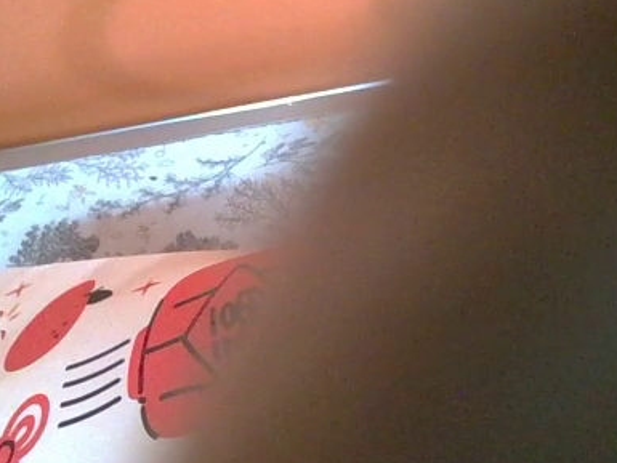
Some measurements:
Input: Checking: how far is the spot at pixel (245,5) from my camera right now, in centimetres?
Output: 42.0cm
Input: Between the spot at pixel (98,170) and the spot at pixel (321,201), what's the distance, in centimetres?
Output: 16.3cm
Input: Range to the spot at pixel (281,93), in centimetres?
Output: 47.6cm
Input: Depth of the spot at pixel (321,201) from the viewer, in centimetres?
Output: 39.7cm
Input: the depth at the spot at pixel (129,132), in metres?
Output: 0.465m
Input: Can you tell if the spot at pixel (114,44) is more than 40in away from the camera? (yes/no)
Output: no
